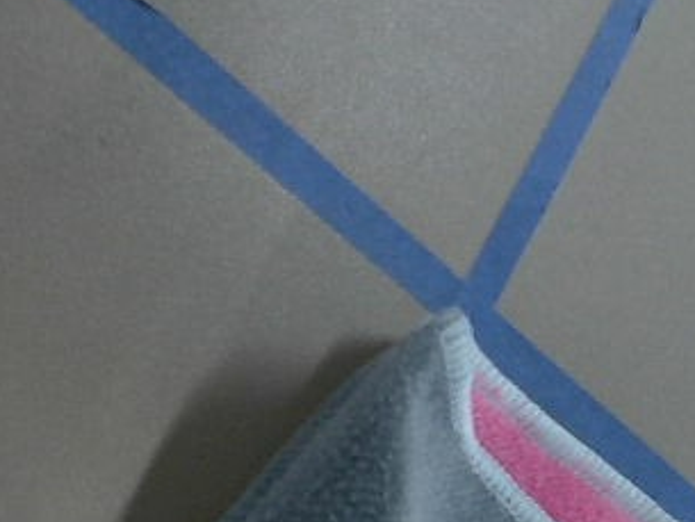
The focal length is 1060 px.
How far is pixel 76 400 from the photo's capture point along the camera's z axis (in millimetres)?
180

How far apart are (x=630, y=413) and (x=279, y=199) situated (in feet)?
0.34

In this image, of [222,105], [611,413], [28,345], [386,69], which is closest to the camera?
[28,345]

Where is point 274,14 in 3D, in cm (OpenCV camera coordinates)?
(-1.4, -4.6, 20.3)

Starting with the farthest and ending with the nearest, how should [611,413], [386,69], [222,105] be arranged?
1. [611,413]
2. [386,69]
3. [222,105]

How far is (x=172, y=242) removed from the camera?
7.50 inches

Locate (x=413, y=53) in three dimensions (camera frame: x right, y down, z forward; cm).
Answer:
(1.3, -4.2, 22.1)

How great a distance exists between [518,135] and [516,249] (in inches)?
0.97

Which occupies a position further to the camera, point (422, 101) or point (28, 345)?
point (422, 101)

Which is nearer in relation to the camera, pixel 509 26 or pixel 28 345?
pixel 28 345

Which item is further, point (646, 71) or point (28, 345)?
point (646, 71)

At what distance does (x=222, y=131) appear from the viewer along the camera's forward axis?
19.6 cm

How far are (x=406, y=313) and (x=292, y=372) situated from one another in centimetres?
2.9

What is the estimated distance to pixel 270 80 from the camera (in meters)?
0.20

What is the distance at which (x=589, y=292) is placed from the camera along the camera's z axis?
246mm

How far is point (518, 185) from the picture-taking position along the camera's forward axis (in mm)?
235

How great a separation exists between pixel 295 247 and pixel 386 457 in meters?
0.04

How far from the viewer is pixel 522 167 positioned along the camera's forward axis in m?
0.24

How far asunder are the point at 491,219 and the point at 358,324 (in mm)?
40

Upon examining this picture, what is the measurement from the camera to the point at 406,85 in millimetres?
220

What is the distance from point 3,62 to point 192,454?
7.7cm

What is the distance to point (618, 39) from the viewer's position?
0.826ft

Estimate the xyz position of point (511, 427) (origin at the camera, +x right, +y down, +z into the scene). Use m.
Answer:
(0.033, 0.034, 0.216)
